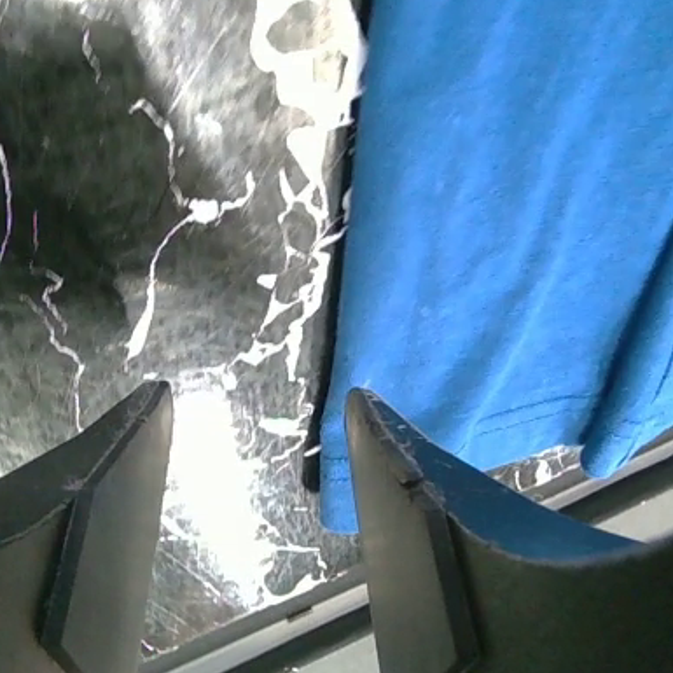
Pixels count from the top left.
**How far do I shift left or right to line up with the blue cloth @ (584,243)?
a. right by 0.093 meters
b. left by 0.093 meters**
a. right by 0.093 meters

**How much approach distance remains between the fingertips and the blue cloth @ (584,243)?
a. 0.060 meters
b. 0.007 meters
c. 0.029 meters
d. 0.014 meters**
a. 0.060 meters

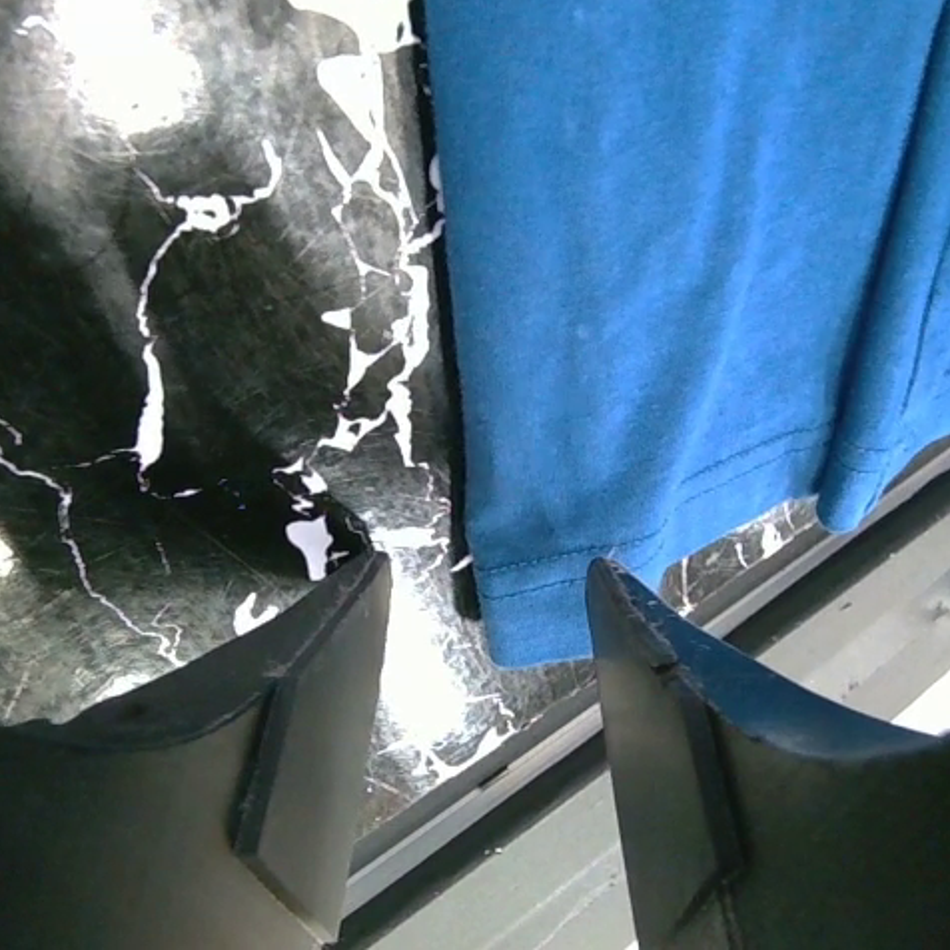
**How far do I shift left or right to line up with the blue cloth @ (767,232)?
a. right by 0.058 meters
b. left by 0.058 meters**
a. right by 0.058 meters

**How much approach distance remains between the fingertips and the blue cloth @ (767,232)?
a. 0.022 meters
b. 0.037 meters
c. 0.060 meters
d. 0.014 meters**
c. 0.060 meters

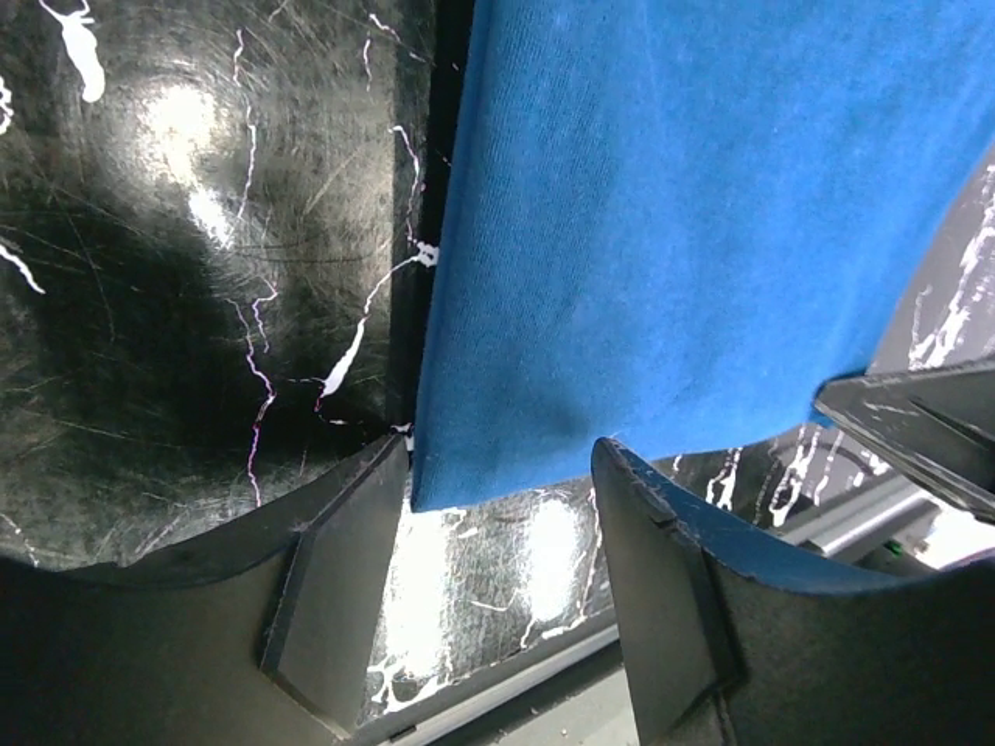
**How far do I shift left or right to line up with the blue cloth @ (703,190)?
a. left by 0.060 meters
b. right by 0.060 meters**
b. right by 0.060 meters

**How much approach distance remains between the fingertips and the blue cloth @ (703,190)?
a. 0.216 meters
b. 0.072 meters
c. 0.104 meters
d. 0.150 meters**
b. 0.072 meters

